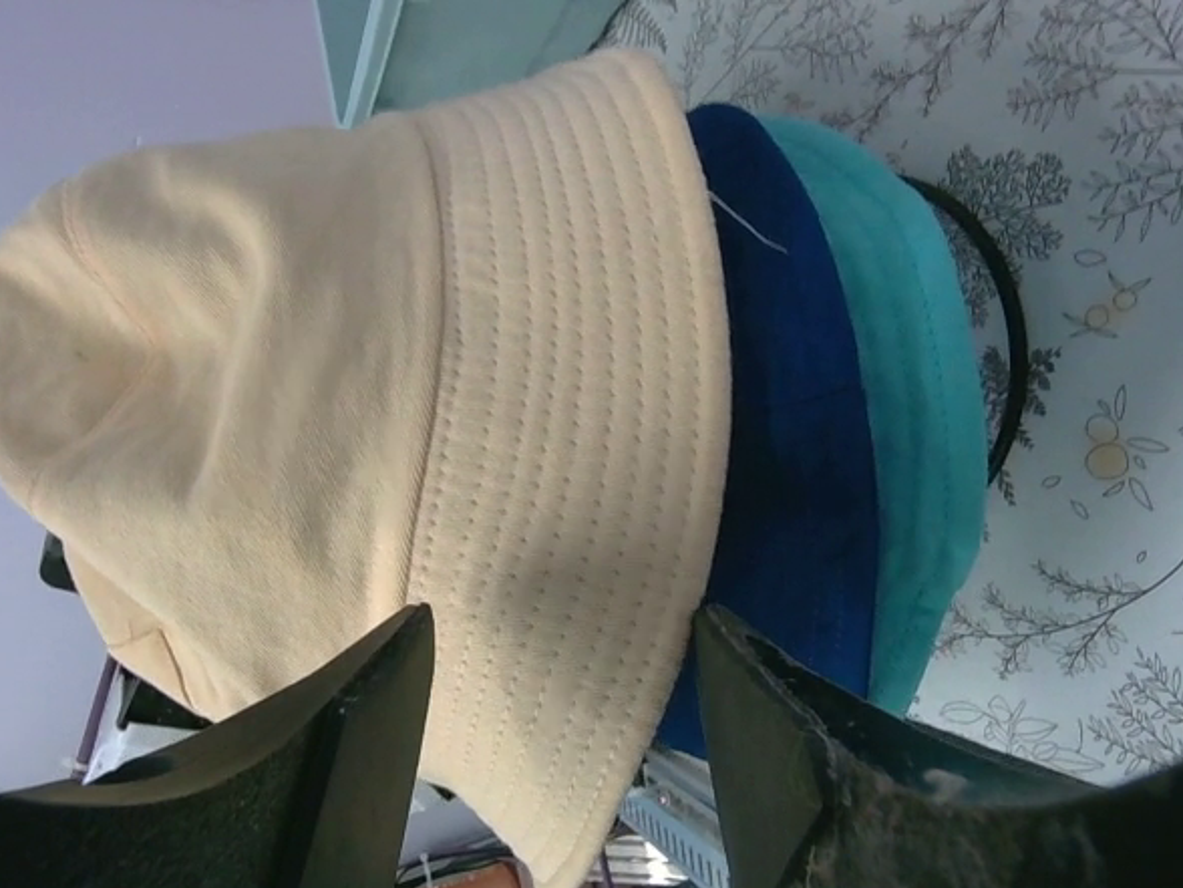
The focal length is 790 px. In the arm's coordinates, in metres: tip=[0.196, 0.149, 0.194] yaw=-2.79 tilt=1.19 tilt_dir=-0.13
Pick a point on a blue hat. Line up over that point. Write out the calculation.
Blue hat: pixel (795, 558)
Spot straight below the gripper: (643, 572)
Error right in the picture ≈ 0.004 m
Error up in the picture ≈ -0.003 m
Picture right, in the arm's axes = (cos(yaw), sin(yaw)) = (cos(-2.79), sin(-2.79)) = (-0.939, -0.344)
Picture up, in the arm's axes = (-sin(yaw), cos(yaw)) = (0.344, -0.939)
Move = error right × picture right + error up × picture up = 0.004 × (-0.939, -0.344) + (-0.003) × (0.344, -0.939) = (-0.005, 0.001) m
Goal = tip + move = (0.196, 0.149) + (-0.005, 0.001) = (0.191, 0.150) m
Distance to move = √((-0.005)² + 0.001²) = 0.005 m
Lined up already (within 0.02 m)? 0.005 < 0.02, so yes
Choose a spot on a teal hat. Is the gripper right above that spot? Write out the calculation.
Teal hat: pixel (890, 246)
Spot straight below the gripper: (643, 572)
Error right in the picture ≈ -0.013 m, after correcting for the viewing angle (in raw pixels, the point is right of the landing spot)
Error up in the picture ≈ 0.057 m
Picture right, in the arm's axes = (cos(yaw), sin(yaw)) = (cos(-2.79), sin(-2.79)) = (-0.939, -0.344)
Picture up, in the arm's axes = (-sin(yaw), cos(yaw)) = (0.344, -0.939)
Move = error right × picture right + error up × picture up = -0.013 × (-0.939, -0.344) + 0.057 × (0.344, -0.939) = (0.032, -0.049) m
Goal = tip + move = (0.196, 0.149) + (0.032, -0.049) = (0.228, 0.100) m
Distance to move = √(0.032² + (-0.049)²) = 0.059 m
Lined up (within 0.02 m)? 0.059 ≥ 0.02, so no
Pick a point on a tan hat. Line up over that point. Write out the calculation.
Tan hat: pixel (308, 381)
Spot straight below the gripper: (643, 572)
Error right in the picture ≈ -0.057 m
Error up in the picture ≈ 0.030 m
Picture right, in the arm's axes = (cos(yaw), sin(yaw)) = (cos(-2.79), sin(-2.79)) = (-0.939, -0.344)
Picture up, in the arm's axes = (-sin(yaw), cos(yaw)) = (0.344, -0.939)
Move = error right × picture right + error up × picture up = -0.057 × (-0.939, -0.344) + 0.030 × (0.344, -0.939) = (0.064, -0.009) m
Goal = tip + move = (0.196, 0.149) + (0.064, -0.009) = (0.260, 0.140) m
Distance to move = √(0.064² + (-0.009)²) = 0.065 m
Lined up already (within 0.02 m)? 0.065 ≥ 0.02, so no
